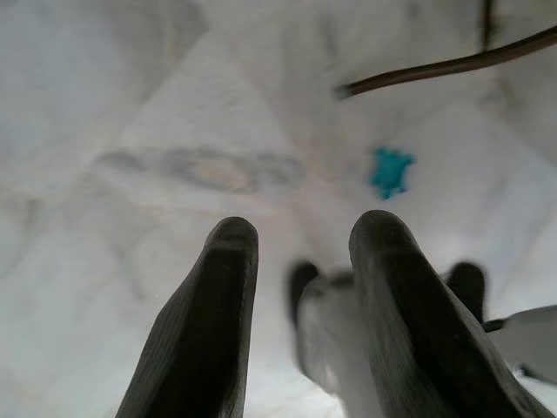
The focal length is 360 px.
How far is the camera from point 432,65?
0.539 m

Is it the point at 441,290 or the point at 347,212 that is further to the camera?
the point at 347,212

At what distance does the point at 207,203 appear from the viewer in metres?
0.625

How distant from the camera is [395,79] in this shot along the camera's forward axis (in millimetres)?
557

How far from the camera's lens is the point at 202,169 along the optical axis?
0.628 meters

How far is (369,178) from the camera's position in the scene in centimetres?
62.2

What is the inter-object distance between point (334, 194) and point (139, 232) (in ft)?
1.143

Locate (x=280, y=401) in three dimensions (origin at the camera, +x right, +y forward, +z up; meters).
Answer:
(0.000, 0.612, -0.330)

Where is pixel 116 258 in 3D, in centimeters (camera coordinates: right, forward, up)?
(-28.8, 62.1, -8.4)

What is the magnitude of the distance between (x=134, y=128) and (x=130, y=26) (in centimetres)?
23.2

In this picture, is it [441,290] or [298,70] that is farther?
[298,70]

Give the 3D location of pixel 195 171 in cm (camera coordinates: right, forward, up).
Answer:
(-15.1, 62.8, 6.8)

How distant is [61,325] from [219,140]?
0.426m

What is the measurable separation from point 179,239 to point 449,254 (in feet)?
1.552

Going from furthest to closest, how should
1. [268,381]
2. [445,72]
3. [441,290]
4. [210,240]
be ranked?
[268,381]
[445,72]
[210,240]
[441,290]

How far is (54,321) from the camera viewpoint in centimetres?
62.0

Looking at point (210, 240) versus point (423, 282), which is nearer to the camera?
point (423, 282)

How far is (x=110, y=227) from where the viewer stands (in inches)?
24.57

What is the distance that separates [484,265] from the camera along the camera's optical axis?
0.617 m

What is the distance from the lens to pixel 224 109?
632mm

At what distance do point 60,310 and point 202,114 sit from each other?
42.5cm

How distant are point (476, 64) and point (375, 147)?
0.635 feet

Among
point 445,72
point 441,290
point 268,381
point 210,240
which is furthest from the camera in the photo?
point 268,381
